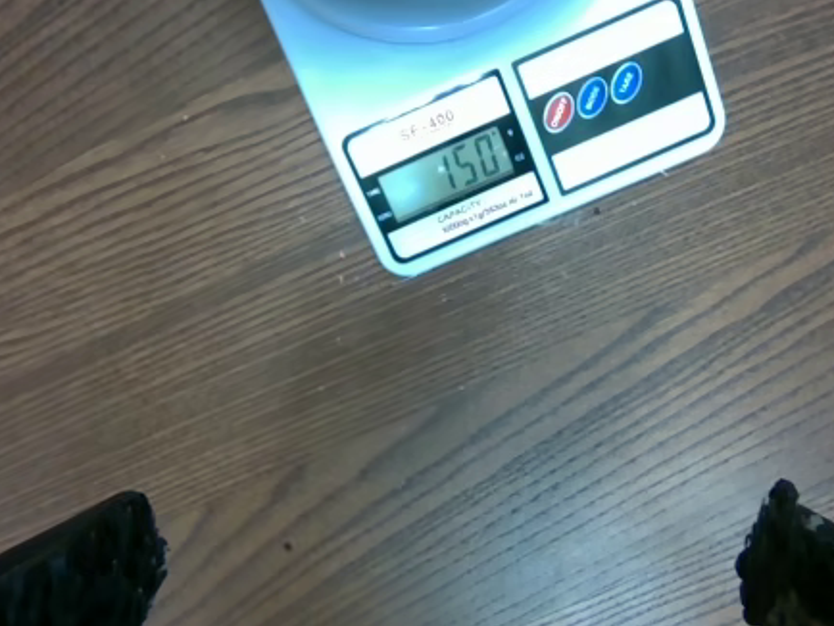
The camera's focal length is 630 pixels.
With the gripper fingers opening to 0.96 cm, is the display too wide to fit between them? Reply YES or NO.
YES.

In camera terms, the target is the display at [469, 164]: what left/right, up/down and forward/back move should the scale at [508, 83] make to get there? [centimeters] No need to be exact. Positive means right and down and forward.
[-2, 3, 1]

